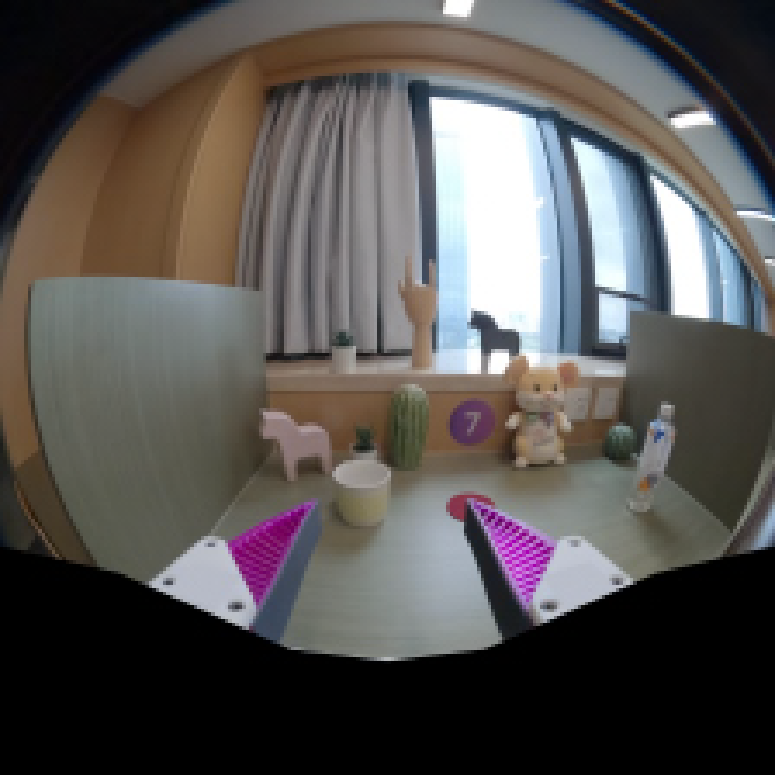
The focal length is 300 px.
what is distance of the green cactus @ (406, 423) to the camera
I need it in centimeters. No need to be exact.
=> 63 centimeters
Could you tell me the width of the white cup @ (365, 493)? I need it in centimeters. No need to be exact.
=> 9 centimeters
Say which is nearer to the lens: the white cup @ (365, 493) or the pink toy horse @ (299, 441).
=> The white cup
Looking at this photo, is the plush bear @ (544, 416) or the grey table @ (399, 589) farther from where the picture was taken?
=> The plush bear
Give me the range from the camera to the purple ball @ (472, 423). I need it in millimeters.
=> 723 millimeters
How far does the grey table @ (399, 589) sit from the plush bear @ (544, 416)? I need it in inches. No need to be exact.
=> 19 inches
